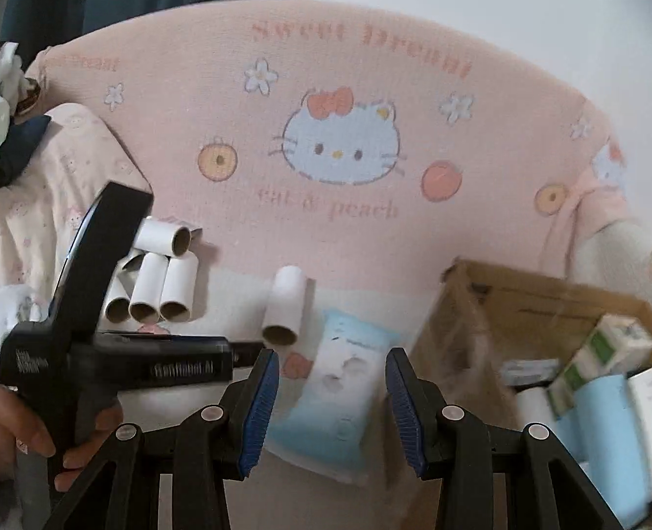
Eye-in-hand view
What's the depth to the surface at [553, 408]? 0.23m
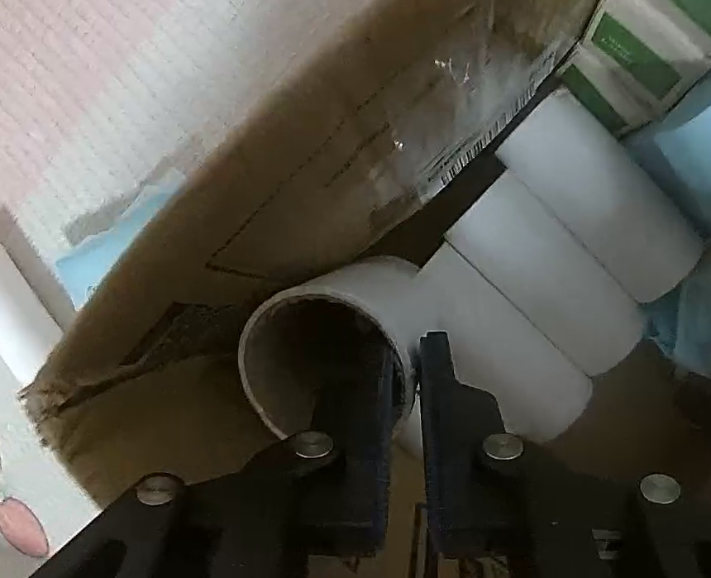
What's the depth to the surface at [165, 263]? 0.09m
